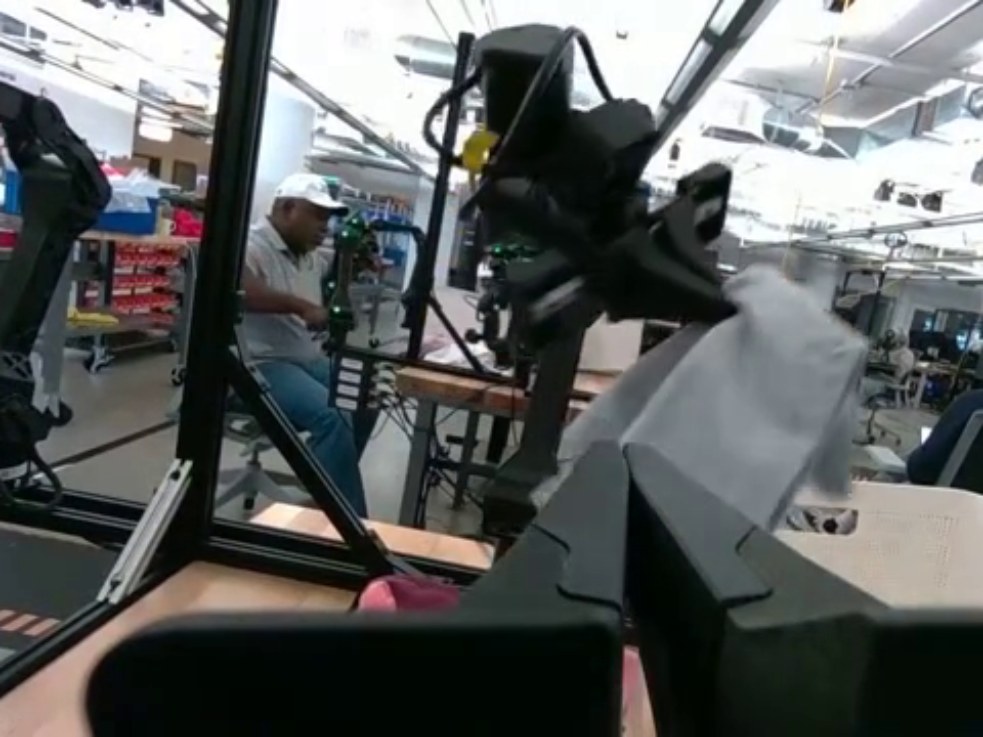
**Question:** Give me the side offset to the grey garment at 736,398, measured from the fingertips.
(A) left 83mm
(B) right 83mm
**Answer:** B

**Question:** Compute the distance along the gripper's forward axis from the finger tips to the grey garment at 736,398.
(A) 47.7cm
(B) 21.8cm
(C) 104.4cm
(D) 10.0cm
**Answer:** B

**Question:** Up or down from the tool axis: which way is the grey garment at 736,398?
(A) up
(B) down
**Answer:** B

